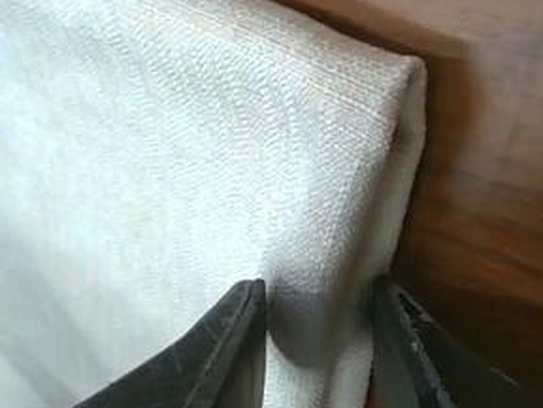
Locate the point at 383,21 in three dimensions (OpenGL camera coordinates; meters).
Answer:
(0.020, 0.032, -0.129)

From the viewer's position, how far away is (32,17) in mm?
193

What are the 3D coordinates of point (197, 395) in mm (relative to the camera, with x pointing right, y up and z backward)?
(-9, -23, -88)

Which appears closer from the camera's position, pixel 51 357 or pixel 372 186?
pixel 372 186

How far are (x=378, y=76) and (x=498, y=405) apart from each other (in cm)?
6.1

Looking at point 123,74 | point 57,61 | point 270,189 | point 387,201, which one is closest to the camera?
point 387,201

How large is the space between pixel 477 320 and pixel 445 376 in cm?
4.6

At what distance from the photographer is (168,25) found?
0.16 meters

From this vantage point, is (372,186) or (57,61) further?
(57,61)

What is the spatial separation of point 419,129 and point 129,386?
6.5cm

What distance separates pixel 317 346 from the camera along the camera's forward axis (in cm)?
14.9

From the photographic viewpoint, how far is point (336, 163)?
0.13m

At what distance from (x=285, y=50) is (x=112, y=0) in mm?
51

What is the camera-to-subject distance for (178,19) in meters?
0.15

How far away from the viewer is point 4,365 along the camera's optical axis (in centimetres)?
31.6

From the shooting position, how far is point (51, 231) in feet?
0.80

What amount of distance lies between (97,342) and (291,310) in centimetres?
11.5

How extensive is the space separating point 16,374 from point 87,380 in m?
0.06

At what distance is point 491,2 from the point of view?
0.369 ft

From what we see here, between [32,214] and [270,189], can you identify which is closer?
[270,189]

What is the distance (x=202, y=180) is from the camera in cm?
17.4

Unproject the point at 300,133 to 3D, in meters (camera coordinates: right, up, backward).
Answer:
(0.006, 0.013, -0.140)

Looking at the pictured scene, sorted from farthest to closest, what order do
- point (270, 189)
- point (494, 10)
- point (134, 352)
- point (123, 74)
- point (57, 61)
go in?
1. point (134, 352)
2. point (57, 61)
3. point (123, 74)
4. point (270, 189)
5. point (494, 10)
